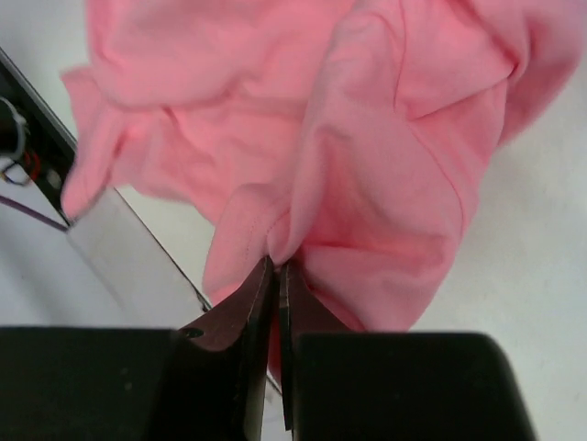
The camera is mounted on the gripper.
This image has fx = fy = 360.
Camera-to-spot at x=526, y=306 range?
approximately 21.8 cm

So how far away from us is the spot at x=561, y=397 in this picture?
approximately 22.1 cm

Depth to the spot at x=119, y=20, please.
approximately 27.9 cm

